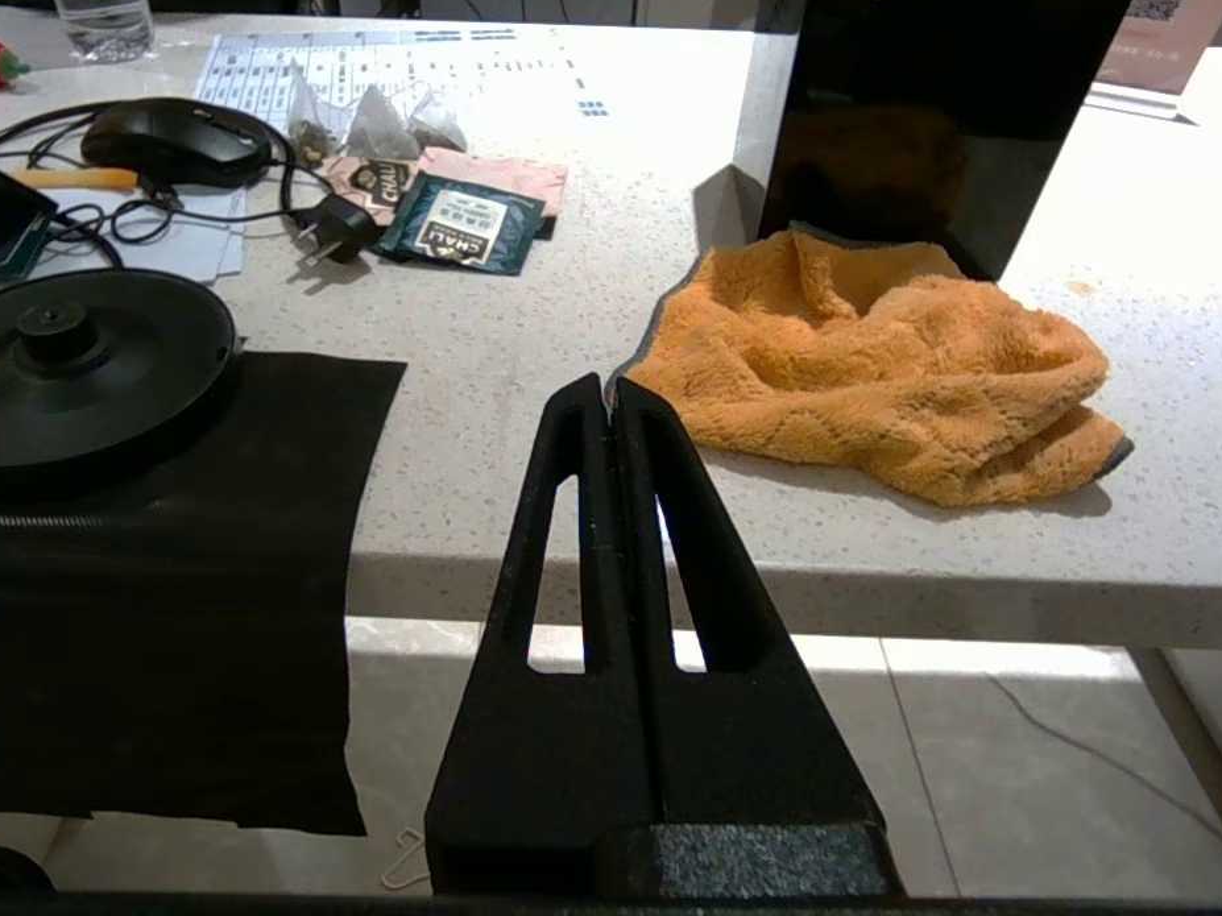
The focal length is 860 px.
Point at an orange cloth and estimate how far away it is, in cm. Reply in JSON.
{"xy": [882, 361], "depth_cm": 36.6}
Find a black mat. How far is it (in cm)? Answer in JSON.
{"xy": [17, 600], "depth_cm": 30.4}
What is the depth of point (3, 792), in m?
0.348
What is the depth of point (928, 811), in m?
1.130
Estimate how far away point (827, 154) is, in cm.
41.5
